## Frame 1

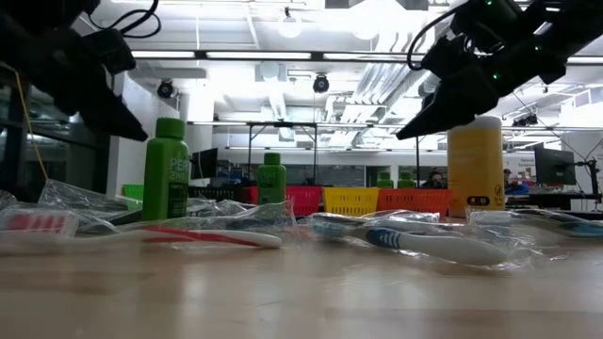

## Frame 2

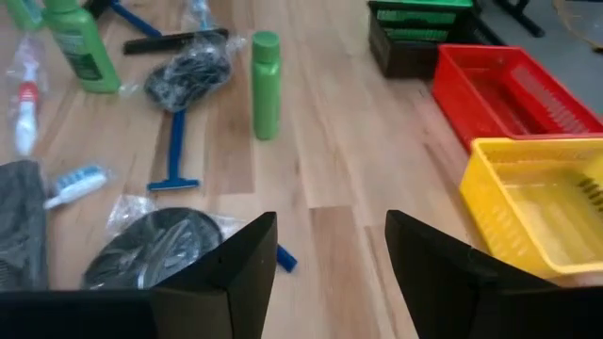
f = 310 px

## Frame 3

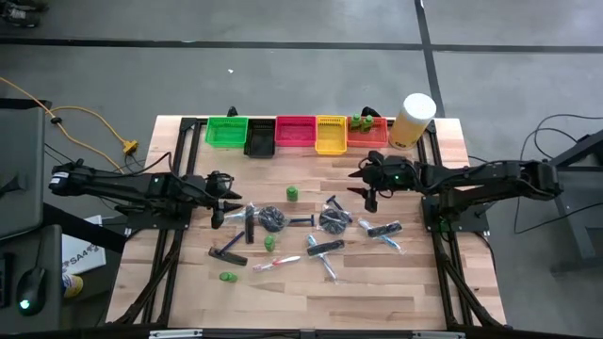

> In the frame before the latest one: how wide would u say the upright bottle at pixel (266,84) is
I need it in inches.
0.9
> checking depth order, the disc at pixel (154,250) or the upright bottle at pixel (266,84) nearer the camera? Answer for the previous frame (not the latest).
disc
